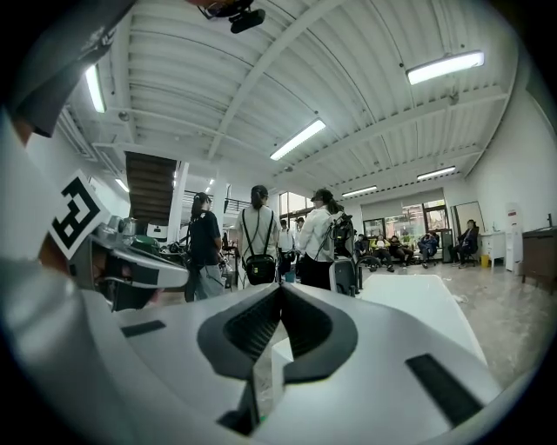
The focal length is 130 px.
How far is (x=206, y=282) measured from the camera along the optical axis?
1.130 m

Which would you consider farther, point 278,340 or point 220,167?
point 220,167

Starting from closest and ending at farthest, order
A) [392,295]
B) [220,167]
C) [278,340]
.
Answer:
1. [392,295]
2. [278,340]
3. [220,167]

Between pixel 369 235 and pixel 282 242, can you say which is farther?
pixel 369 235

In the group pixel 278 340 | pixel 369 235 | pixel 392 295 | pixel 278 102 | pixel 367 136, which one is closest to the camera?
pixel 392 295

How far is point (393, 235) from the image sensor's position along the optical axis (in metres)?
3.804

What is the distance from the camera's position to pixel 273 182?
387.4 centimetres

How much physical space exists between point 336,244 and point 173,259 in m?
1.671

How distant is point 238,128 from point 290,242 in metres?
2.886

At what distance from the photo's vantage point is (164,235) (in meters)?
2.566

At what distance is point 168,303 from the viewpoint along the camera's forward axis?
4.709 feet

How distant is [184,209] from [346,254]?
4365 mm

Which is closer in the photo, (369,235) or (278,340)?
(278,340)

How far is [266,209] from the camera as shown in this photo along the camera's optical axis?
1243 millimetres

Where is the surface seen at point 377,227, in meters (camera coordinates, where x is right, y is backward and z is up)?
(3.524, -4.150, -0.275)

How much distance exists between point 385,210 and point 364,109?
12.503 ft

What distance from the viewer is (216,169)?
2748mm

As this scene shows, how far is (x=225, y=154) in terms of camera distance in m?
2.733

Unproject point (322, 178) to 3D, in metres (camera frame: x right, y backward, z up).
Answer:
(1.316, -3.896, 1.284)

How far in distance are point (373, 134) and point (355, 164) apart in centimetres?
133.0

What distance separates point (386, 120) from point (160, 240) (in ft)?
17.163

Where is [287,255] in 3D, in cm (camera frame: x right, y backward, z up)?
(19.5, -336.2, -92.5)

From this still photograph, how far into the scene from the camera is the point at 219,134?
74.77 inches
